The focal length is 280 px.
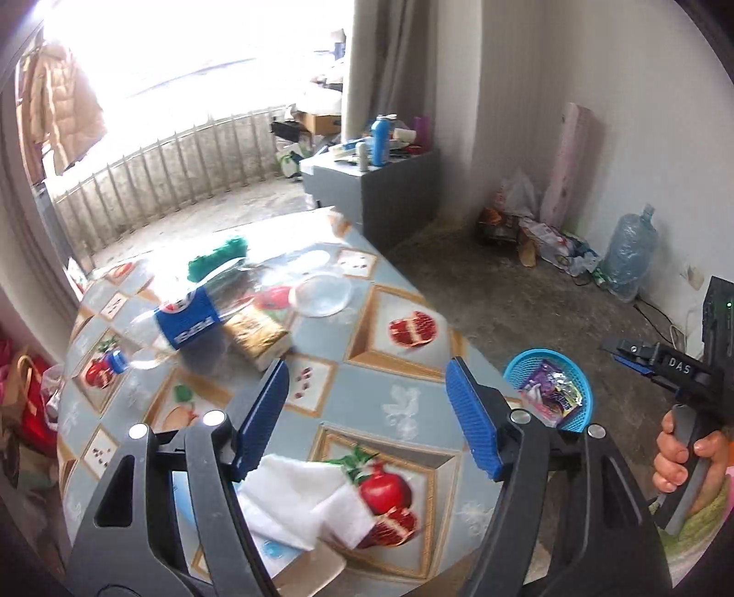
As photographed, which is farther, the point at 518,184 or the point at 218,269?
the point at 518,184

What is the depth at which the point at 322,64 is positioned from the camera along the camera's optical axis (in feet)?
5.478

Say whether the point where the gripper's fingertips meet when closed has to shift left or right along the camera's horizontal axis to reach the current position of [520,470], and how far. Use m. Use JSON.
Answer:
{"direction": "right", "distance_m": 0.037}

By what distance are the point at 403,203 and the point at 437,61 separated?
79.1cm

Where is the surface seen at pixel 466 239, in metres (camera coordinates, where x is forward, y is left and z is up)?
(1.333, -0.485, 0.263)

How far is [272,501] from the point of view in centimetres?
15.7

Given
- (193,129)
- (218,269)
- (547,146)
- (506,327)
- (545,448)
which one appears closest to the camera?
(545,448)

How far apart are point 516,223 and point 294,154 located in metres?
1.231

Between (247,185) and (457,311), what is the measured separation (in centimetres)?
187.6

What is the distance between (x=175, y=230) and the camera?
154.5 centimetres

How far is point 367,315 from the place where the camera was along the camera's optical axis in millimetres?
353

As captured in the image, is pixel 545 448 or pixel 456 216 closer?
pixel 545 448

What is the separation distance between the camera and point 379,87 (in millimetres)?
1114

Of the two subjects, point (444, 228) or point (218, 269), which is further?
point (444, 228)

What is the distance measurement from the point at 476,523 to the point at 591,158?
167.9cm

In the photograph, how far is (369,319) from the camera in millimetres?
347

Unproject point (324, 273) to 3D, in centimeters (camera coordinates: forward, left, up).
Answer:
(41.1, 6.6, 2.8)

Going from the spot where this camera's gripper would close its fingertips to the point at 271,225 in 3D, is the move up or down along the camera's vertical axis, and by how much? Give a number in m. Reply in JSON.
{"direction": "up", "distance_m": 0.166}

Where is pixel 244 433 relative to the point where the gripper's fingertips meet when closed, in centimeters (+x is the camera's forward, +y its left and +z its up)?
(-6.3, 3.5, -0.5)

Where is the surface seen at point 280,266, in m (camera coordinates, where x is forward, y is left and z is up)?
(0.426, 0.140, 0.040)

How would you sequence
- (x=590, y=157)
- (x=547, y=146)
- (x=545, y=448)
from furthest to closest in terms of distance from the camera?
(x=547, y=146) > (x=590, y=157) > (x=545, y=448)

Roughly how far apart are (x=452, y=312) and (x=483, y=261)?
0.377 metres

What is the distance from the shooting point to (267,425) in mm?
82

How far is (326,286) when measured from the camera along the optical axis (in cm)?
39.2

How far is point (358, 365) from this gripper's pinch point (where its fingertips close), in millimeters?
174

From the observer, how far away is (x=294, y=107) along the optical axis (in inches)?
54.04

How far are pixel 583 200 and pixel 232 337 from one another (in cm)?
174.3
